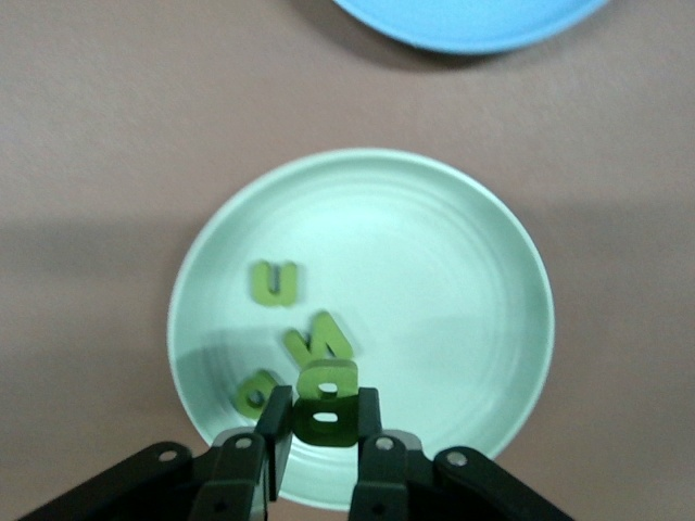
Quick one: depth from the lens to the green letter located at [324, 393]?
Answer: Close to 0.144 meters.
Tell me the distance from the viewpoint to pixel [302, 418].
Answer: About 0.141 meters from the camera.
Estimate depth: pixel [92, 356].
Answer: That's 0.234 meters.
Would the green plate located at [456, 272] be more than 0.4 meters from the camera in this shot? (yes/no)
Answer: no
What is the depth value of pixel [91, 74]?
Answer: It's roughly 0.203 meters from the lens.
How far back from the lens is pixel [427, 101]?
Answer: The depth is 0.216 meters.
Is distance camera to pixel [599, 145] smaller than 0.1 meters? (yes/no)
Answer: no
